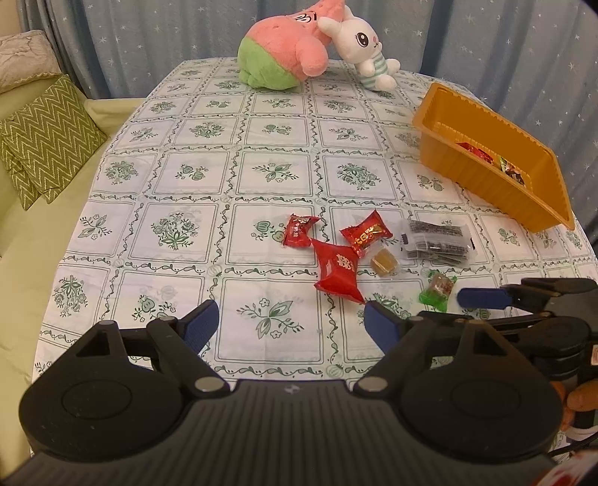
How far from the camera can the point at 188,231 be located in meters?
0.264

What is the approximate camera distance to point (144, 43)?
2.369 feet

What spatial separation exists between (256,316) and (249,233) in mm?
83

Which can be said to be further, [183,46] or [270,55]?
[183,46]

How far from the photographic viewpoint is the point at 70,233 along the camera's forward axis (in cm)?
64.4

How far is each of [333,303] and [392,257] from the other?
70 millimetres

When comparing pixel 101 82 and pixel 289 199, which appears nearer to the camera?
pixel 289 199

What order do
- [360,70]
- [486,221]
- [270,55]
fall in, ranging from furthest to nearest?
[360,70], [270,55], [486,221]

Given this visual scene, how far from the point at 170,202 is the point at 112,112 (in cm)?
86.9

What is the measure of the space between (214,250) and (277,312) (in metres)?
0.084

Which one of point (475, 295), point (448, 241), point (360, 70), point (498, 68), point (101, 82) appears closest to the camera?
point (475, 295)

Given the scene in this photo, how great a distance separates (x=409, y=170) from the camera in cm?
33.8

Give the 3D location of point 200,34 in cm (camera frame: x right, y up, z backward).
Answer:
(-28.6, 63.5, -67.1)

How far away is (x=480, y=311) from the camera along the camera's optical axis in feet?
0.734

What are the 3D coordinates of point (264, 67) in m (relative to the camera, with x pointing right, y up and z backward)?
(-0.044, 0.273, -0.389)

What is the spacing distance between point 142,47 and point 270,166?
0.900 m

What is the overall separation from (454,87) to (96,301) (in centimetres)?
85.9

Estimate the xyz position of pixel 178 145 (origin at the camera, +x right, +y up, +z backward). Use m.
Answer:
(-0.153, 0.122, -0.341)

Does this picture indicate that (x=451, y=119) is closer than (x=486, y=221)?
No

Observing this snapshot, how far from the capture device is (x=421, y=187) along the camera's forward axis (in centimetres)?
32.2

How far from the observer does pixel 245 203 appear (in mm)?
290

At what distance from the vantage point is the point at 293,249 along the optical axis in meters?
0.259

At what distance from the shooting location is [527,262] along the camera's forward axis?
0.260 metres
